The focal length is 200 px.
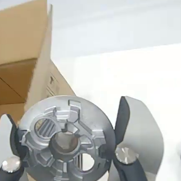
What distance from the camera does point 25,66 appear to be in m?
0.42

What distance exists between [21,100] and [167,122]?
0.38 m

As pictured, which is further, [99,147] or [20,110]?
[20,110]

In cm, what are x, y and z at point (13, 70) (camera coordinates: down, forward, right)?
(-3.9, 43.1, -16.9)

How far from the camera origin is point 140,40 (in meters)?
1.41

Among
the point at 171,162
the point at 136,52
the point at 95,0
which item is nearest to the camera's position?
the point at 171,162

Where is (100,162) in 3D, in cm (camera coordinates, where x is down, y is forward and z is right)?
(4.2, 11.3, 0.5)

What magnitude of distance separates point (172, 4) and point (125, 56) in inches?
46.91

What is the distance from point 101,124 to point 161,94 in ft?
1.21

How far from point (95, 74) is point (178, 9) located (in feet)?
3.97

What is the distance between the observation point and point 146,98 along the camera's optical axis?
1.501 feet

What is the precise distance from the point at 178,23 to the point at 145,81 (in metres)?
1.10

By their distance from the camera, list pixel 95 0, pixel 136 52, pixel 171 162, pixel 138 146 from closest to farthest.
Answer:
pixel 138 146 < pixel 171 162 < pixel 136 52 < pixel 95 0

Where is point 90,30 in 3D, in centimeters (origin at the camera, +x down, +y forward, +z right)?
(-44.8, 161.0, -0.8)

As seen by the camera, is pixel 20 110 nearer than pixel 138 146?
No

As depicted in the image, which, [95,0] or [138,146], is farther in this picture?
[95,0]

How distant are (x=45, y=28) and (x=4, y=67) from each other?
12.7 cm

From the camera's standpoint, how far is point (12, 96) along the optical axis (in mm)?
537

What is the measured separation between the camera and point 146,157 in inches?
3.73

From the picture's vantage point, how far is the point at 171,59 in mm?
487

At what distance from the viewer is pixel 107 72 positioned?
0.53 meters

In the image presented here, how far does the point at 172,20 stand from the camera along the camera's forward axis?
141.6 centimetres

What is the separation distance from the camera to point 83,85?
0.53 metres
